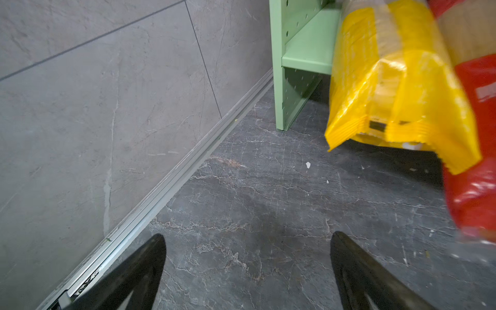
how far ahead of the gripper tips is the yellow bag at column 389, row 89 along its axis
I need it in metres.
0.033 metres
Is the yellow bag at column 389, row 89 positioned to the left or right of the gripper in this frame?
Right
